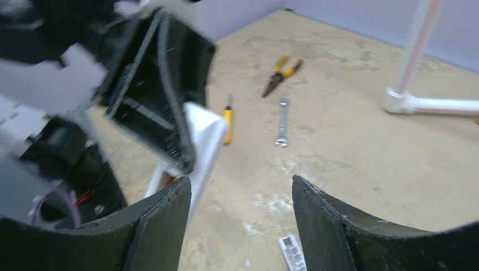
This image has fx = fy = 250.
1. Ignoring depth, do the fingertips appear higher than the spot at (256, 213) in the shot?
Yes.
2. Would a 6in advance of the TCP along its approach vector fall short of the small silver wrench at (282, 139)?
Yes.
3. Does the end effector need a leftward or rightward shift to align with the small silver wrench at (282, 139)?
Right.
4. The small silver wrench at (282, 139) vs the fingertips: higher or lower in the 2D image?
Higher.
